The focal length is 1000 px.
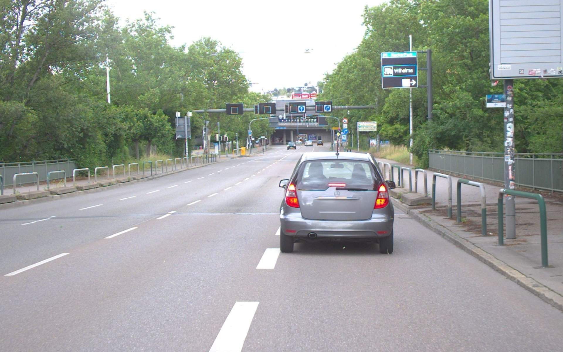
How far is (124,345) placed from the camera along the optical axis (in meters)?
8.02

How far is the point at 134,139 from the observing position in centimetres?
7117

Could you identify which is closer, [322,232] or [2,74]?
[322,232]

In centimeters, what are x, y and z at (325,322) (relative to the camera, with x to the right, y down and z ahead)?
(42, 136, 916)

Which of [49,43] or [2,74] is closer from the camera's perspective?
[2,74]

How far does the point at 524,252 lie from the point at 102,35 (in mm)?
46064

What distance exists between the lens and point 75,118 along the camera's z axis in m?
58.0

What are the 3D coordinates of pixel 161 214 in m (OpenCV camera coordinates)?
(-3.00, 1.06, 25.50)

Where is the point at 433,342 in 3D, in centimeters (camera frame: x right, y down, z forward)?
(126, 138, 820)

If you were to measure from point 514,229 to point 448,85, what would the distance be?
5209 centimetres

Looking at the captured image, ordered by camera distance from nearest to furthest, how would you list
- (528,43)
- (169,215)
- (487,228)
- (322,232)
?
1. (322,232)
2. (528,43)
3. (487,228)
4. (169,215)

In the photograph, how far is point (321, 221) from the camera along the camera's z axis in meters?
14.4

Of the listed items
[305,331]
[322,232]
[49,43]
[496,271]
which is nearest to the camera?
[305,331]

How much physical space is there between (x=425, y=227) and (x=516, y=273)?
841 centimetres

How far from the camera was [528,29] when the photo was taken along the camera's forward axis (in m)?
15.9

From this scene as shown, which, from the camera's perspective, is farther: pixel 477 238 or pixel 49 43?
pixel 49 43

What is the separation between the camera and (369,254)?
15.3 meters

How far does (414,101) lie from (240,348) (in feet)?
217

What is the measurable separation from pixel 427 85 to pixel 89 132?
73.6 feet

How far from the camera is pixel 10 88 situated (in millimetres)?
59543

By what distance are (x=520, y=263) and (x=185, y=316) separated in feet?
18.6

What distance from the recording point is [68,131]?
5832cm

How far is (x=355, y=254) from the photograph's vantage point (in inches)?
600
